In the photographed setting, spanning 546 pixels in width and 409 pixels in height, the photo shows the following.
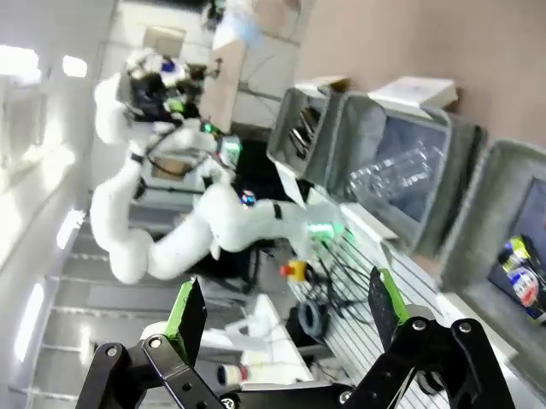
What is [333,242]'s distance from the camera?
0.92m

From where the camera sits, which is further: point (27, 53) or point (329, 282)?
point (27, 53)

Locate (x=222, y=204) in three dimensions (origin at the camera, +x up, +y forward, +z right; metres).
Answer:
(0.000, 0.862, -0.141)

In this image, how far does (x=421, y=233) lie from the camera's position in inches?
15.12

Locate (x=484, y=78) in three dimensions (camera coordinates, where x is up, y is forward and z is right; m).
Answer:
(0.192, 0.364, 0.319)

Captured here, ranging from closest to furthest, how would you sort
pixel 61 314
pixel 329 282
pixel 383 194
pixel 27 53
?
pixel 383 194 → pixel 329 282 → pixel 27 53 → pixel 61 314

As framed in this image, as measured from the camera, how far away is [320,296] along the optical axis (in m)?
0.96

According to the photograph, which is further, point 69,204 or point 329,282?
point 69,204

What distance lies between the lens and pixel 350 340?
0.82 m

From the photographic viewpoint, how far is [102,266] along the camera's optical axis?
4057 millimetres

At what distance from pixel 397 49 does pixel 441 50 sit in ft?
0.37

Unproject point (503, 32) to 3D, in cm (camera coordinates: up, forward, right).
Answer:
(25.9, 31.7, 34.5)

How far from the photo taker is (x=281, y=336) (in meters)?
0.98

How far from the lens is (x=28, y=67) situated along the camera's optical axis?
218.8cm

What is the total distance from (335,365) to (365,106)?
741 mm

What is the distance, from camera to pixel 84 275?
147.46 inches

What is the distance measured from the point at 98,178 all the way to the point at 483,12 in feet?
20.48

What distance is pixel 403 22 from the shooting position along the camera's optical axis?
1.670ft

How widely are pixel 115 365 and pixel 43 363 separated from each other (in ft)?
11.74

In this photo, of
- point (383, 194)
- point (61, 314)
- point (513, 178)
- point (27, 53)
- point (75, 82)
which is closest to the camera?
point (513, 178)

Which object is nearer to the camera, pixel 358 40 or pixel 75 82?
pixel 358 40

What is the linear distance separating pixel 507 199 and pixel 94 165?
6.20 meters

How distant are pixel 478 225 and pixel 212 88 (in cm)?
203.6
